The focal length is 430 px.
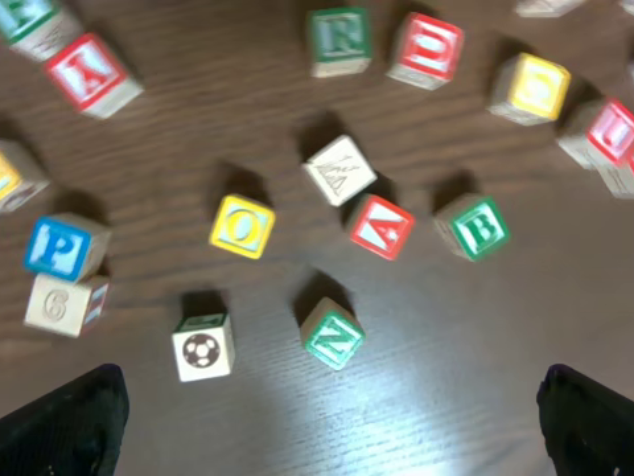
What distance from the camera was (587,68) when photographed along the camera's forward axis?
0.921ft

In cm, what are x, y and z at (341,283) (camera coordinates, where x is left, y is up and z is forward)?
(-1.6, -3.0, 28.6)

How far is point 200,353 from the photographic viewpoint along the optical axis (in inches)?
9.97

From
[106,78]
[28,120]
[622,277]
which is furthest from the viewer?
[622,277]

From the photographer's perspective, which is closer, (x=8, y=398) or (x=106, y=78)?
(x=106, y=78)

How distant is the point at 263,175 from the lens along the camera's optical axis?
273mm

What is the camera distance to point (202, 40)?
0.259m

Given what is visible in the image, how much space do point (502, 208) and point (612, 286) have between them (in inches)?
4.14

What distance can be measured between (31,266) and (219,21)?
0.177m

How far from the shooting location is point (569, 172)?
11.38 inches

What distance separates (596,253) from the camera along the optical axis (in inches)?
11.76

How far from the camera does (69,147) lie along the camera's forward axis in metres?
0.261

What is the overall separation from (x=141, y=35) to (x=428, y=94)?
17.9 centimetres

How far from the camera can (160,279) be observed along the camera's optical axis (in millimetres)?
276

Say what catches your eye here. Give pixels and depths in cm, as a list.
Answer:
- soccer-ball block (201, 349): 25.3 cm

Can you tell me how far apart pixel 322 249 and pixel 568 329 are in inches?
7.49

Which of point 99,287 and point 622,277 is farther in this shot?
point 622,277

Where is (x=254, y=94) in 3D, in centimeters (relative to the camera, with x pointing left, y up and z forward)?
(3.9, 8.8, 26.6)
